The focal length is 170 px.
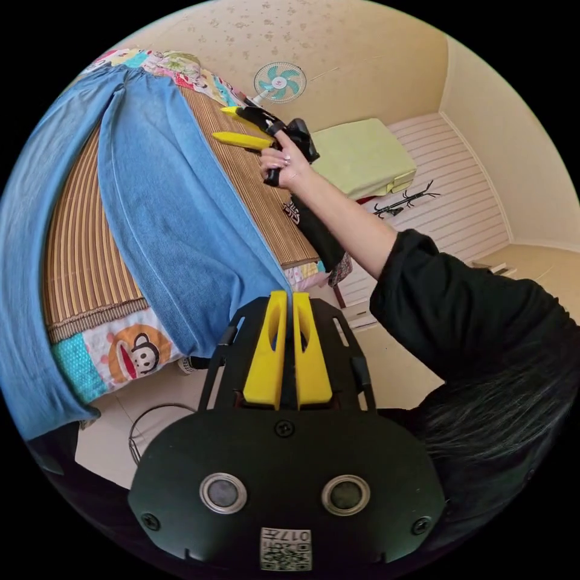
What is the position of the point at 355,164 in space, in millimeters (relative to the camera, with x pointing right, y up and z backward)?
(698, 1505, -1530)

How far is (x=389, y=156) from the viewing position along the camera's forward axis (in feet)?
4.575

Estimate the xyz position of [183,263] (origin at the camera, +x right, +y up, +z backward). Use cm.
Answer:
(-14.6, 4.3, -19.6)

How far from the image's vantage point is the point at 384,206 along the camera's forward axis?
1807 mm

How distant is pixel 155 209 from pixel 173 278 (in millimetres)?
112

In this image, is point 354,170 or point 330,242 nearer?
point 330,242

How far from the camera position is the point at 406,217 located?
5.825 feet

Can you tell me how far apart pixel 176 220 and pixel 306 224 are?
49.1 centimetres

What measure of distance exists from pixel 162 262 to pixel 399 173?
2300 millimetres

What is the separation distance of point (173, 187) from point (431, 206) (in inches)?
102.46

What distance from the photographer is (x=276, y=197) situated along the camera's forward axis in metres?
0.523

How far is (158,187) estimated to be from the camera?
0.594ft

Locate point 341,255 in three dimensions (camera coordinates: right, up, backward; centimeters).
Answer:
(23.0, 19.6, -80.0)

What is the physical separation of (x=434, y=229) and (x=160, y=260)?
2605mm

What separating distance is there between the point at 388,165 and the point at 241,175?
198.6cm

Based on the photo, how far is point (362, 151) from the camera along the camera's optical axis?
4.791ft

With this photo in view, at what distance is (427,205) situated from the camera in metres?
1.615

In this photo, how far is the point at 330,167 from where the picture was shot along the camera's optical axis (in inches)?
63.81

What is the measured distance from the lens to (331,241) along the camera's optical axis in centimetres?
71.2
